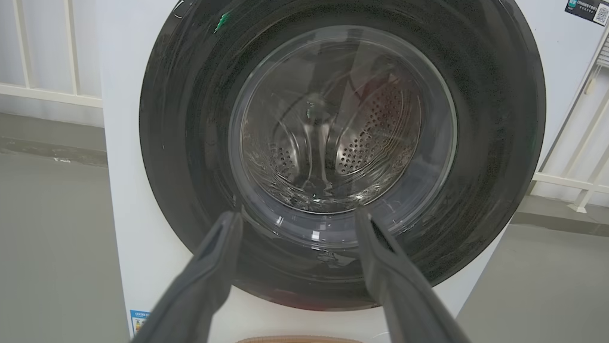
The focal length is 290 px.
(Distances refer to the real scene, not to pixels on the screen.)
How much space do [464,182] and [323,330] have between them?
13.28 inches

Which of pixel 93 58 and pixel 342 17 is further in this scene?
pixel 93 58

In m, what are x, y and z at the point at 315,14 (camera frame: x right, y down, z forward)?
(0.011, -0.157, 0.285)

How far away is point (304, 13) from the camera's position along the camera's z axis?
283 millimetres

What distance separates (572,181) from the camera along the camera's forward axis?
3.827 ft

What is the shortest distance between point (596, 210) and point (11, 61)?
232.2 centimetres

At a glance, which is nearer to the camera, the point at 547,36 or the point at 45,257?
the point at 547,36

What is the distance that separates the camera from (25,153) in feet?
3.34

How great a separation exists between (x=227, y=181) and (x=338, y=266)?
7.57 inches

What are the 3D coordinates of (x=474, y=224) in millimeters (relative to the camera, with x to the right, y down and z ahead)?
(219, 69, 375)

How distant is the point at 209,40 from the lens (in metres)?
0.28

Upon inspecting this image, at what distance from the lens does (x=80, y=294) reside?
60.7 cm

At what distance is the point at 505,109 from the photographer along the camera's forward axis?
12.48 inches

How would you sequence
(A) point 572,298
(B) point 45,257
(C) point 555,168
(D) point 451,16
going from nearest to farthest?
1. (D) point 451,16
2. (B) point 45,257
3. (A) point 572,298
4. (C) point 555,168

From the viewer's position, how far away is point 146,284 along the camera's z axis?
1.453 ft

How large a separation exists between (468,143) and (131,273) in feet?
1.64

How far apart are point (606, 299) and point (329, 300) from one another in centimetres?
108.2

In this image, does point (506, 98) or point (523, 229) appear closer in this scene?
point (506, 98)

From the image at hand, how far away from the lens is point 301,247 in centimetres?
41.8

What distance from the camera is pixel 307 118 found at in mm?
382

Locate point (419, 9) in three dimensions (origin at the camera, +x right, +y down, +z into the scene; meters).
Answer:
(0.112, -0.158, 0.276)

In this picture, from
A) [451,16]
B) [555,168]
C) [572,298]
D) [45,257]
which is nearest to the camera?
[451,16]

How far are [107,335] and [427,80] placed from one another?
0.69m
